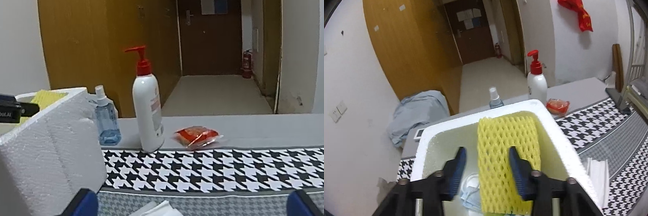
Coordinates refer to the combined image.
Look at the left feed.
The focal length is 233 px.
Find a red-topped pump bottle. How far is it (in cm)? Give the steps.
Pixel: (147, 113)
Edge pixels: (139, 46), (154, 150)
Apparent span = √((154 − 139)² + (150 − 46)²) = 105 px
Physical span ≈ 19.9 cm
Depth = focal length × physical span ÷ apparent span = 233 × 19.9 ÷ 105 = 44.2 cm
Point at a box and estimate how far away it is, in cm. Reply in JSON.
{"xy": [39, 154], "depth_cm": 21.6}
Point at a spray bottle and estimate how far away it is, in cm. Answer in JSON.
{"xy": [108, 120], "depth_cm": 47.3}
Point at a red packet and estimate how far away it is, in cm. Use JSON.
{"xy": [197, 136], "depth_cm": 45.0}
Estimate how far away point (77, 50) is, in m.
1.407
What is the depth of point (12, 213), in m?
0.213
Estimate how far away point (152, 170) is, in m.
0.395
